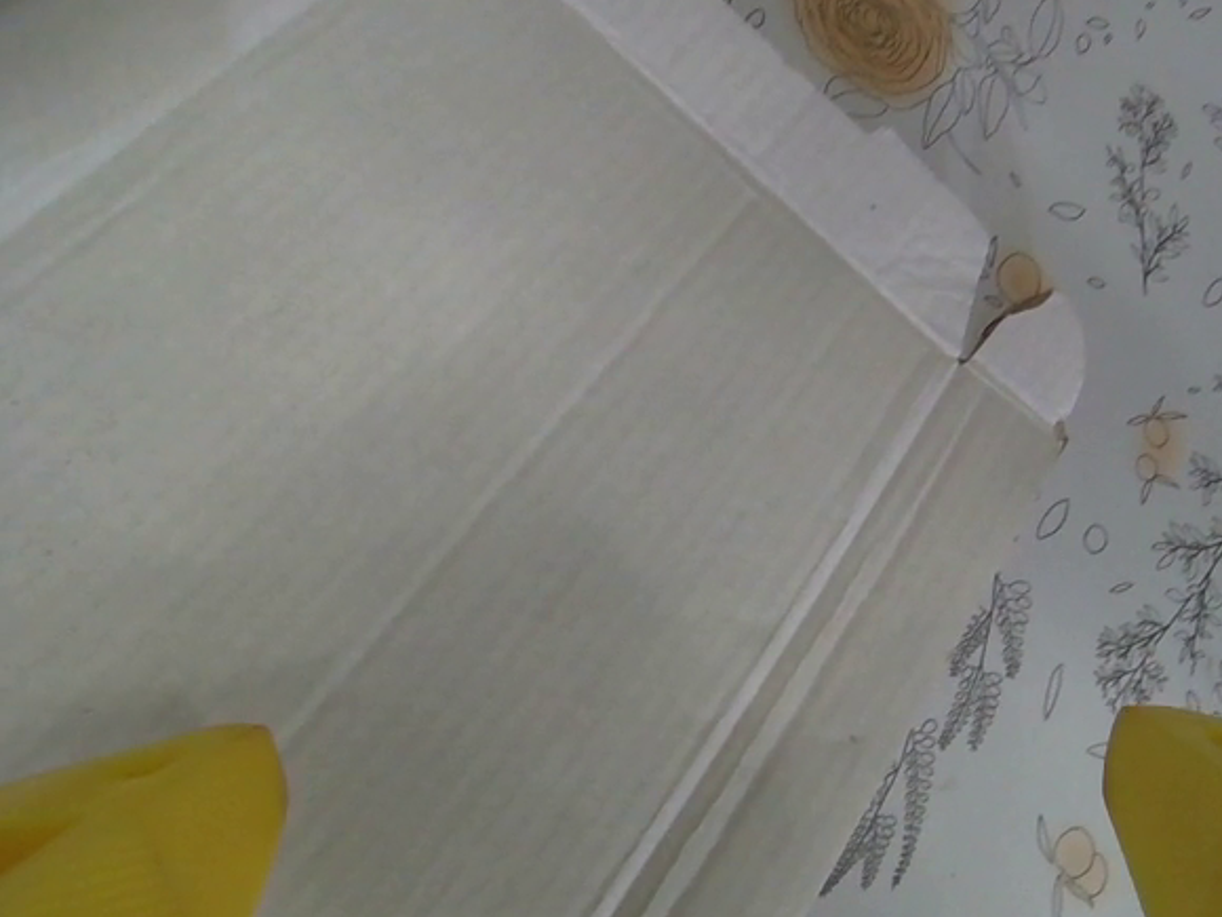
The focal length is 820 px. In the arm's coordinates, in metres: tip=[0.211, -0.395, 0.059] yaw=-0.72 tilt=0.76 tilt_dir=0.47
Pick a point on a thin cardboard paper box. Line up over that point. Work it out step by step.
Thin cardboard paper box: pixel (458, 441)
Where the gripper would land: (603, 729)
Error right in the picture ~ -0.024 m
Error up in the picture ~ 0.046 m
Picture right, in the arm's axes = (cos(yaw), sin(yaw)) = (cos(-0.72), sin(-0.72)) = (0.752, -0.659)
Picture up, in the arm's axes = (-sin(yaw), cos(yaw)) = (0.659, 0.752)
Move = error right * picture right + error up * picture up = -0.024 * (0.752, -0.659) + 0.046 * (0.659, 0.752) = (0.012, 0.050) m
New position = tip + move = (0.211, -0.395) + (0.012, 0.050) = (0.223, -0.345) m
Distance to move = sqrt(0.012**2 + 0.050**2) = 0.051 m
Lined up to begin with (within 0.02 m)? 0.051 >= 0.02, so no
